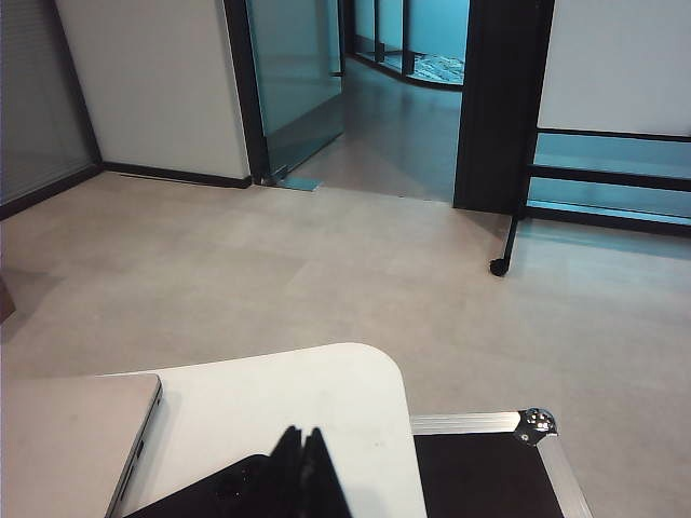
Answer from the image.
[request] Is pixel (549,142) nearer the camera than pixel (663,324) is?
[reply] no
[request] Is pixel (530,98) nearer the camera than pixel (271,195) is?
[reply] yes
[request] Is pixel (236,114) nearer the camera than pixel (536,164) is?
[reply] no
[request] Find the distance between pixel (216,31) and the camera. [centimetres]
[reply] 222 cm
[request] dist pixel (271,195) to pixel (663,324) (centimetres)?
[reply] 178 cm
